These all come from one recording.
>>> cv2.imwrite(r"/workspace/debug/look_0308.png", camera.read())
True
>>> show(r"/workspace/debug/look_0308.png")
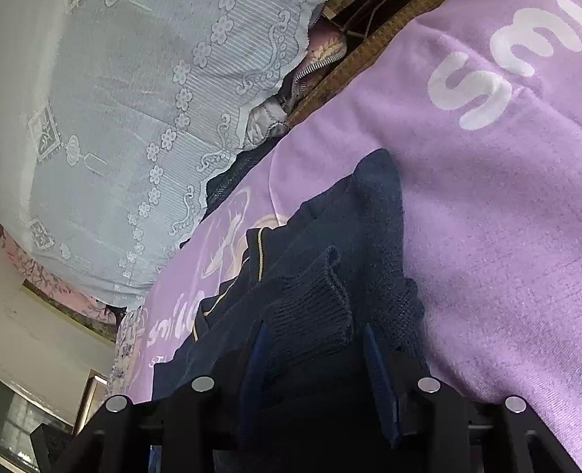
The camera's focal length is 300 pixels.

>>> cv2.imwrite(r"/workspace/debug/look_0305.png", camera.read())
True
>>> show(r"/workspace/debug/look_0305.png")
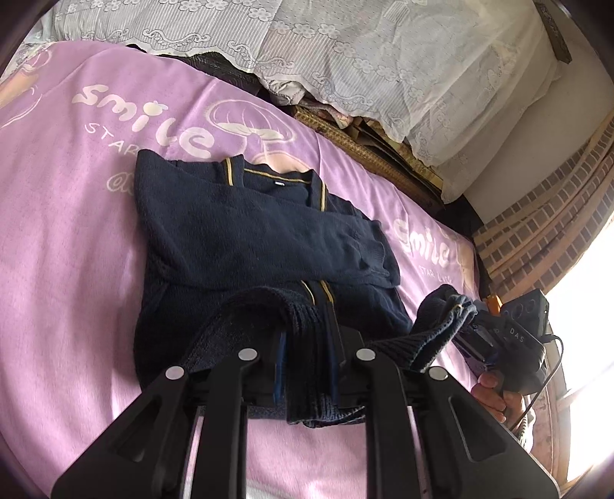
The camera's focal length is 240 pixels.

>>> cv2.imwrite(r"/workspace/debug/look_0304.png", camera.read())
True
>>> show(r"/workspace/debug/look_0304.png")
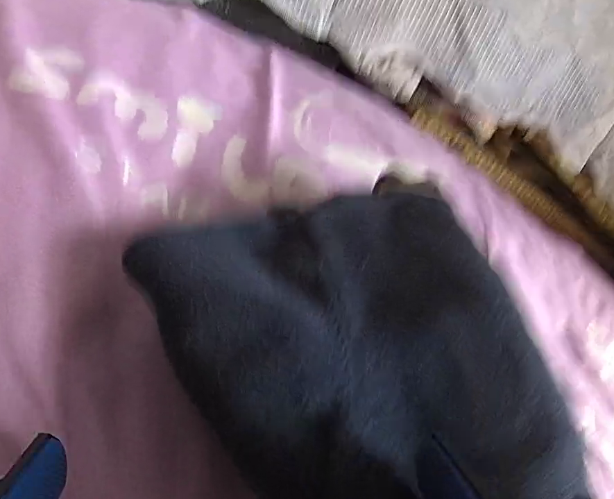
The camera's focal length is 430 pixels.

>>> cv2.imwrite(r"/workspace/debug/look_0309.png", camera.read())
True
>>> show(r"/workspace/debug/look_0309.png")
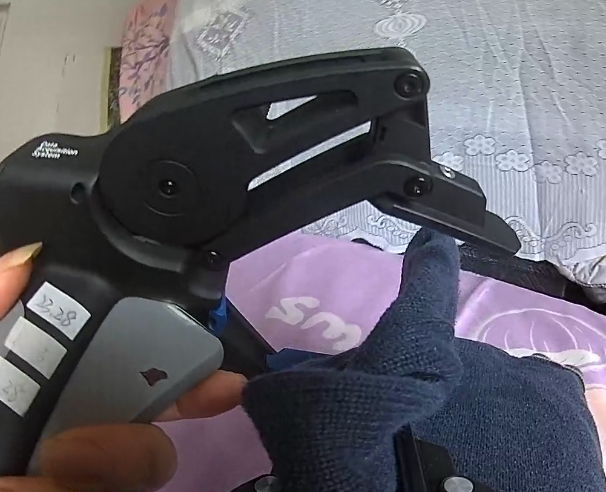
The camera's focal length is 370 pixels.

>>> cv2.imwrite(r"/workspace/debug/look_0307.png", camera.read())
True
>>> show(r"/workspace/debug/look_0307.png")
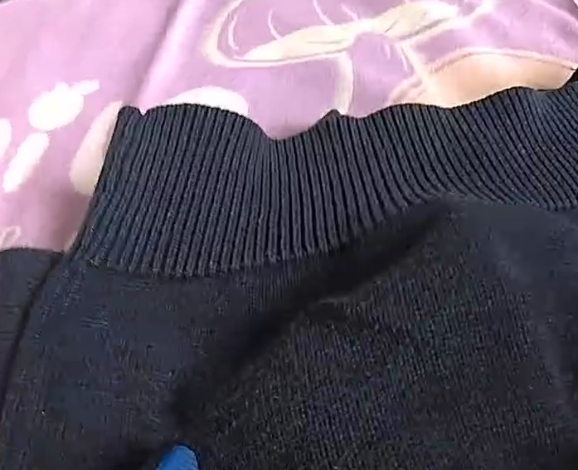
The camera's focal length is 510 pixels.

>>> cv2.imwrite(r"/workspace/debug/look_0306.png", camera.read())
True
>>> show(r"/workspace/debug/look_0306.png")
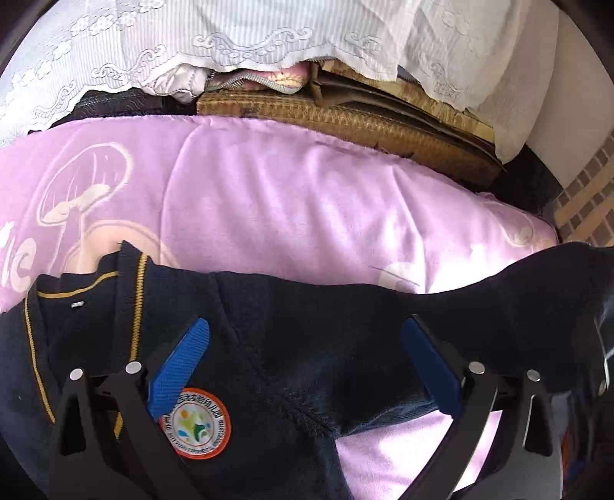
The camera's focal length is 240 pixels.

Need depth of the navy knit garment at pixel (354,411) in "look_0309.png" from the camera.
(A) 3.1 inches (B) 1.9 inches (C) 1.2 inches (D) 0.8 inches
(A)

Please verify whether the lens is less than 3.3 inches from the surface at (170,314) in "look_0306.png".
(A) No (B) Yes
(A)

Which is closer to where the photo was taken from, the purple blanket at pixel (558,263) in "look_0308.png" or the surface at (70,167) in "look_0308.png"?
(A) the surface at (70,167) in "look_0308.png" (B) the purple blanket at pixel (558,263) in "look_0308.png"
(B)

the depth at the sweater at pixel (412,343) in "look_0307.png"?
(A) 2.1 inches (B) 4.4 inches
(B)

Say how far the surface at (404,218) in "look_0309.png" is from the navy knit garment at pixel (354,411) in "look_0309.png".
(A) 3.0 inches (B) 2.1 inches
(B)

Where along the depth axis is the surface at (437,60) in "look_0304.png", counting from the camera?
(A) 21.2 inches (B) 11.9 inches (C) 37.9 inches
(A)

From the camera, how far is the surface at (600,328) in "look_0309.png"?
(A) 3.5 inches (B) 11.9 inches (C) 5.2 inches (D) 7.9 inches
(B)

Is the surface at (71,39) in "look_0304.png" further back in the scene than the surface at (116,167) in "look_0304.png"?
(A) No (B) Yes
(B)

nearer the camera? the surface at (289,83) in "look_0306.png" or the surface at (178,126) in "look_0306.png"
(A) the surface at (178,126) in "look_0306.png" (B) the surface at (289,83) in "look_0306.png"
(A)

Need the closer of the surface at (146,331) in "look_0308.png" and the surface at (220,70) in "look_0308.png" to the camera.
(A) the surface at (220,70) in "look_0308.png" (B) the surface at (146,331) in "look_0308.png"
(A)

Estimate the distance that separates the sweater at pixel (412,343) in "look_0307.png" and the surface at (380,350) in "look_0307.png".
0.3 inches

